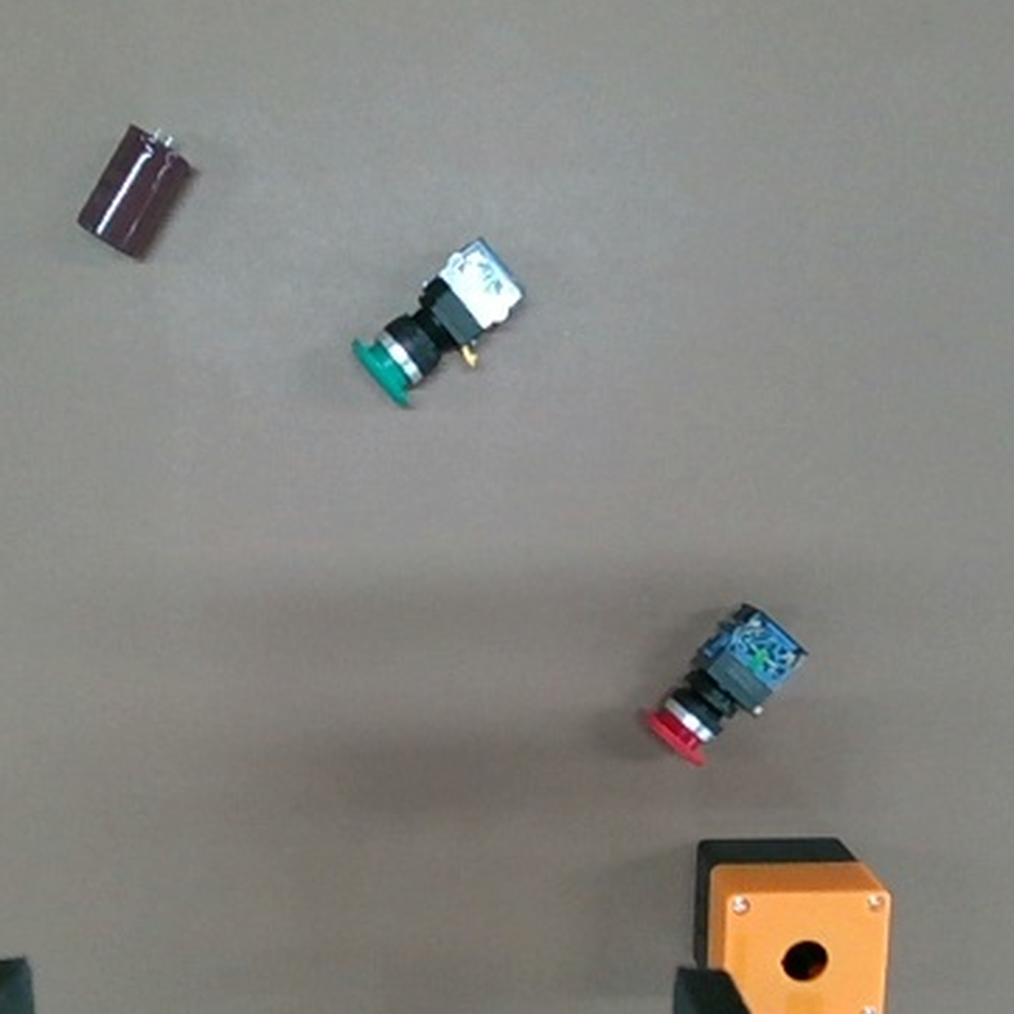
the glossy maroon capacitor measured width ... 3.2 centimeters
